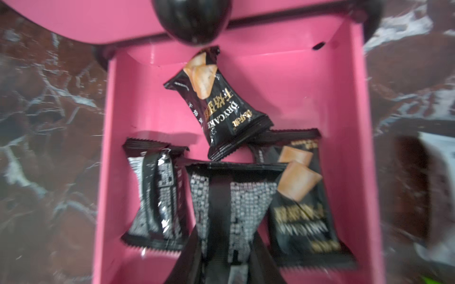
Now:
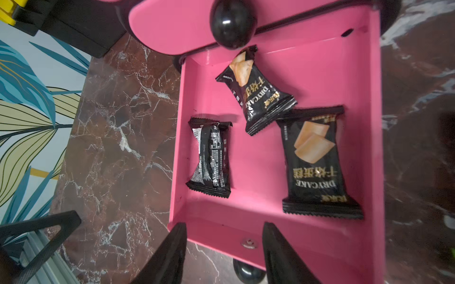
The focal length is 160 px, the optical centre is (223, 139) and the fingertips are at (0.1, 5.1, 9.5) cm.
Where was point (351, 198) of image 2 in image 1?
[342, 243]
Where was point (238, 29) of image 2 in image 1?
[202, 13]
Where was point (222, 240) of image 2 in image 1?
out of view
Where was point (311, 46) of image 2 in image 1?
[281, 56]
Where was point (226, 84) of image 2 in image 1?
[179, 93]
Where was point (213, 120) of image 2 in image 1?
[161, 142]
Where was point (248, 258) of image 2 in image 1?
out of view
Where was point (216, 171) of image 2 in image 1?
[169, 217]
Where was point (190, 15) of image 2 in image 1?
out of view
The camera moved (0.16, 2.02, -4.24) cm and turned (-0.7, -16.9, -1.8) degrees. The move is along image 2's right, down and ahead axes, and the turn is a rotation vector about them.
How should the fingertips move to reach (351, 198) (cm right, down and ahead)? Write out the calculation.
Match in image 1: (342, 243)
Lens distortion: small
Corrected for the turn = (342, 243) rotated by (0.7, 16.9, 1.8) degrees = (432, 281)
Shift in y = 281 - 198 = 83 px
Pixels from centre = 281 - 139 = 142 px
Depth = (focal length · move down - pixels from centre · move ahead) / shift = (160 · 2.02 - 142 · (-4.24)) / 83 = (323.2 - (-602.08)) / 83 = 925.28 / 83 = 11.1 cm
Right of the camera ≈ 8.9 cm
Down from the camera ≈ 3.8 cm
Offset = (right, down, depth) - fingertips = (8.9, 3.8, 11.1) - (0.1, 5.1, 9.5) = (8.8, -1.3, 1.6) cm
Would the fingertips close on that exact spot? no
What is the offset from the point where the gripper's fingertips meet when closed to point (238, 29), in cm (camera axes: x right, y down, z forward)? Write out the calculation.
Match in image 1: (202, 13)
Lens distortion: small, but non-square pixels can throw off triangulation
Depth by eye ≈ 9.5 cm
Right of the camera ≈ 0.9 cm
Down from the camera ≈ -6.1 cm
Offset = (right, down, depth) - fingertips = (0.9, -6.1, 9.5) - (0.1, 5.1, 9.5) = (0.8, -11.2, 0.0) cm
Would the fingertips close on that exact spot? no
